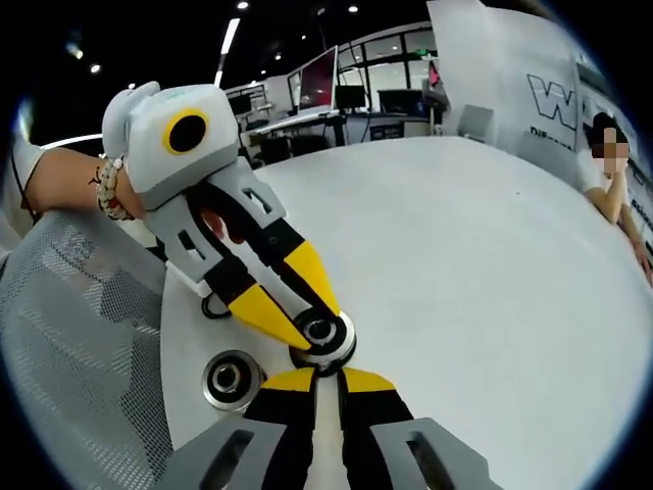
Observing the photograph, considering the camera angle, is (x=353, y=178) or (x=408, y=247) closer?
(x=408, y=247)

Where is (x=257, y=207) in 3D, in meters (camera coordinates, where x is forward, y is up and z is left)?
(0.128, 0.034, 0.045)

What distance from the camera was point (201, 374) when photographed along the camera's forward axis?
122mm

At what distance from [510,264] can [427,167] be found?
0.302m

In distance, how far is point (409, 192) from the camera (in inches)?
11.68

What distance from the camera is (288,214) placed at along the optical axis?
0.281 metres

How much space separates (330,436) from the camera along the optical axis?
0.295 ft

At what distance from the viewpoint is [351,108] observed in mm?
2164

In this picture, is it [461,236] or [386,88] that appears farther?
[386,88]

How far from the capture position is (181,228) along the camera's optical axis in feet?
0.339

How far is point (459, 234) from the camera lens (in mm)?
209

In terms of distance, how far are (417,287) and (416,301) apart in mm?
15

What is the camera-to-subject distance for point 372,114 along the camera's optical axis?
177.6 centimetres

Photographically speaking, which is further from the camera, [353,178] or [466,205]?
[353,178]

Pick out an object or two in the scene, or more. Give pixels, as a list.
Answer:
- rubber ring [348, 356]

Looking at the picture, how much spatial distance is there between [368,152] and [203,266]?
52.4cm

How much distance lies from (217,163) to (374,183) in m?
0.275

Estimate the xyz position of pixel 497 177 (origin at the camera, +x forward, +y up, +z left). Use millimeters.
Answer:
(352, 194, -386)
